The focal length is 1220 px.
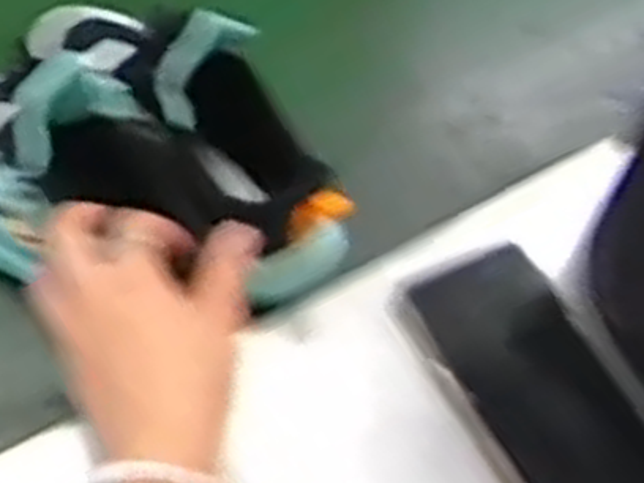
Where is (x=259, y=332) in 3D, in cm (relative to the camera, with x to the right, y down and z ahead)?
(-3.7, 5.3, 72.3)

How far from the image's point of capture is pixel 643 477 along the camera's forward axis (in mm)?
661

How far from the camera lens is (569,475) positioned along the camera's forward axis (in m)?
0.656

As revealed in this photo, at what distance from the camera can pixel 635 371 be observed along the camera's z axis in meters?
0.684

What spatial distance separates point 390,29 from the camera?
907 millimetres

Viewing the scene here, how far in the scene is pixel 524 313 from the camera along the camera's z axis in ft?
2.256

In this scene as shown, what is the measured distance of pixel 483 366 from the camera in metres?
0.672

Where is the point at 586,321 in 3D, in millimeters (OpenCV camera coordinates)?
(137, 43, 690)

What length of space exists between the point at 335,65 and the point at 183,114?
1.005 ft

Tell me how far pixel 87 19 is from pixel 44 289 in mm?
218

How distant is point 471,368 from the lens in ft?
2.202

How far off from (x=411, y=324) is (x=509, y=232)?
0.296 feet

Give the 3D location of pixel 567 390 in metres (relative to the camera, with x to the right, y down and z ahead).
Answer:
(0.125, 0.079, 0.674)

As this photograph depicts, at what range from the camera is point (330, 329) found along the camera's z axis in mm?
697

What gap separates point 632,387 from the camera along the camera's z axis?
2.233 feet

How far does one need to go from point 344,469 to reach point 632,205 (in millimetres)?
206

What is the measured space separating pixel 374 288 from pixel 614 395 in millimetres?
135
